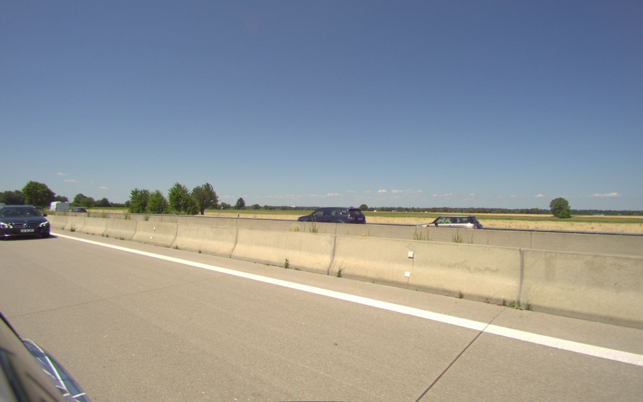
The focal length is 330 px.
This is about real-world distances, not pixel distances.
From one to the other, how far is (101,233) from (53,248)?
4.34m

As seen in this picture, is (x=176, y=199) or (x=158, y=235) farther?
(x=176, y=199)

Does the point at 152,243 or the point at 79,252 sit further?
the point at 152,243

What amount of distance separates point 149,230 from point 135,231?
1.27 meters

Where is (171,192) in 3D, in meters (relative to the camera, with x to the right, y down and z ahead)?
(-25.53, -1.26, 58.68)

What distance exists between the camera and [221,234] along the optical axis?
993 cm

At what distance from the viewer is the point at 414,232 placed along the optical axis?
8.41 metres

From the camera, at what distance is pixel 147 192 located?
70.6 m

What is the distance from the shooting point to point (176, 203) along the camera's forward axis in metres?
58.2

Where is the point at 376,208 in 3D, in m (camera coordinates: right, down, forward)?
(3.15, 0.43, 17.41)

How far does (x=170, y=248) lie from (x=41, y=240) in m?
8.10

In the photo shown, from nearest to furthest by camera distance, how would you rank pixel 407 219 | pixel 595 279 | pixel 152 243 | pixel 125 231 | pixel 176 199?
pixel 595 279 → pixel 152 243 → pixel 125 231 → pixel 407 219 → pixel 176 199

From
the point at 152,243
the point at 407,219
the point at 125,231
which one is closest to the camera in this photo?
the point at 152,243

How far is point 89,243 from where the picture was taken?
44.1 feet

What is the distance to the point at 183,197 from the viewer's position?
58.6 meters

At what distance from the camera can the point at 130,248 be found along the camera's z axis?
11852 millimetres

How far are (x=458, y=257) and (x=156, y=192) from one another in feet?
227

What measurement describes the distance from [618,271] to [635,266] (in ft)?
0.62

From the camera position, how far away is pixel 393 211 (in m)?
16.6

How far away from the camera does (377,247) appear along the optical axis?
255 inches

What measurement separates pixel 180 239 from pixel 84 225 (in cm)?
1093

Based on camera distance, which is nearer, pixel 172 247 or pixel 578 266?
pixel 578 266

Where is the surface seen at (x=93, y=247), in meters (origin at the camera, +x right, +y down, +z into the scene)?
(-8.05, 1.68, 12.06)
